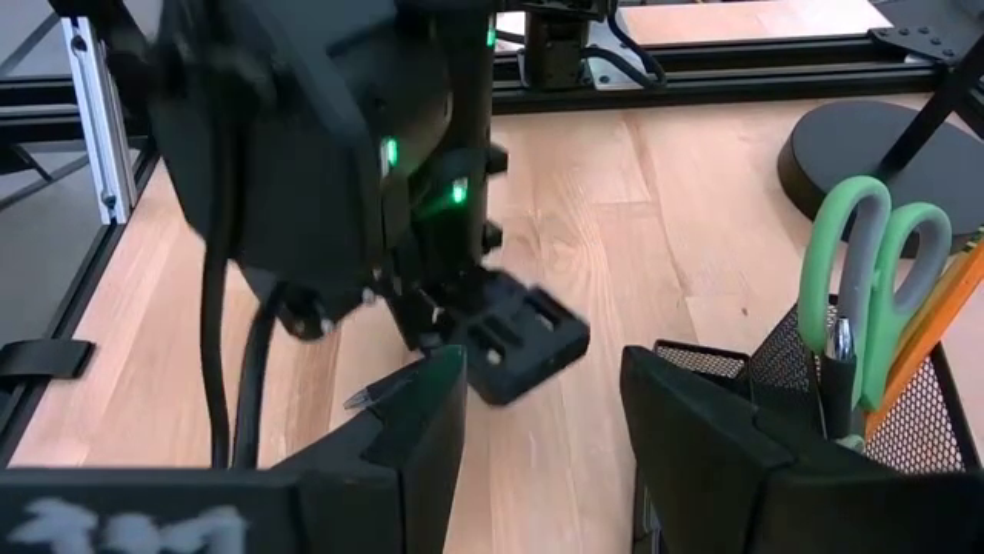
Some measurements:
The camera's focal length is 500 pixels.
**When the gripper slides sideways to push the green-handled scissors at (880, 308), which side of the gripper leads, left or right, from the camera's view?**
right

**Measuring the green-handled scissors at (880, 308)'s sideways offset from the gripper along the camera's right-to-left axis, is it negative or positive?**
negative

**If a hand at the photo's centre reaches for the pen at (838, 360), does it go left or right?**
right

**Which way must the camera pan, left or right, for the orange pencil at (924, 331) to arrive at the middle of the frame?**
right

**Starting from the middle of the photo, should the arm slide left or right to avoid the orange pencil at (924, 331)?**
left

